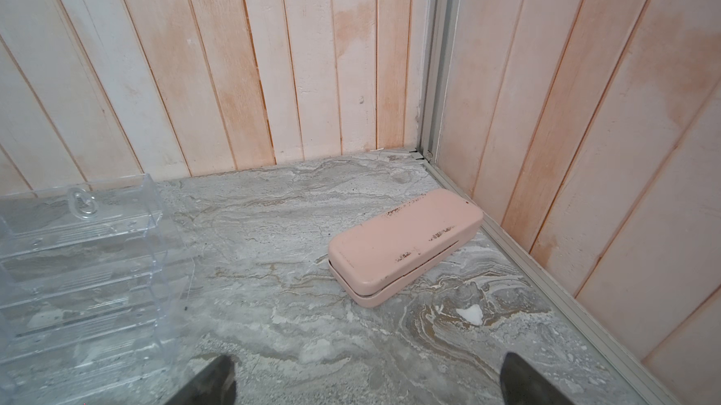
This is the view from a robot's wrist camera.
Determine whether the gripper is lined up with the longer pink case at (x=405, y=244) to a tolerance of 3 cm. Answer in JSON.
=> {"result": false}
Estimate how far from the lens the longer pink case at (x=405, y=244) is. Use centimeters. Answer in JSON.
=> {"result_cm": 26.9}
